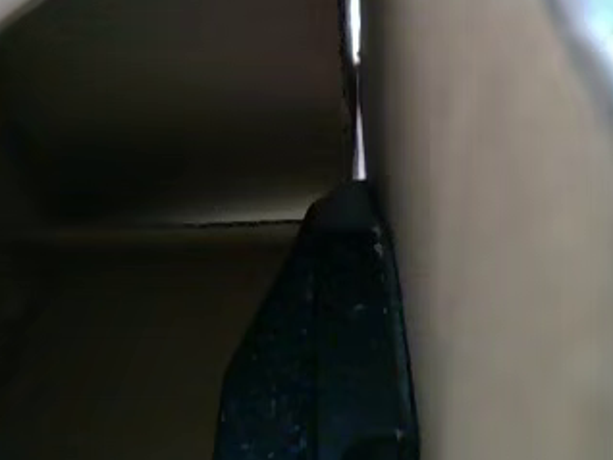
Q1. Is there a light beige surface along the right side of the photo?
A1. Yes, a light beige surface runs along the right side.

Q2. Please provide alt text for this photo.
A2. A blurry close-up shows a dark, tapered object beside a pale beige surface, with a shadowed brown area to the left.

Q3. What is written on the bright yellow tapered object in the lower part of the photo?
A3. The tapered object is black, not yellow.

Q4. How far are the point at (x=594, y=262) and point (x=347, y=278) from each other?
A4. 1.3 inches

